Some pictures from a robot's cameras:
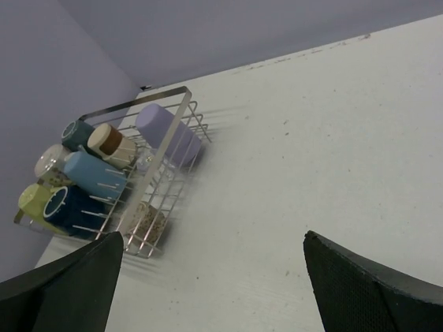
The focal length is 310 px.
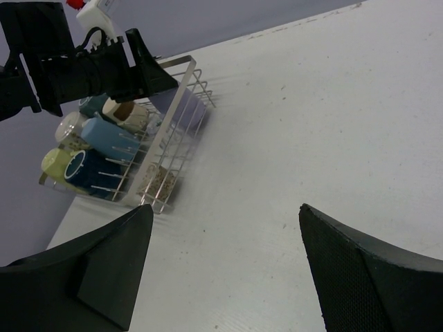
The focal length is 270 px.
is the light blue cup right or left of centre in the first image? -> left
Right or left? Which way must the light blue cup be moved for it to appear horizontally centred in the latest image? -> right
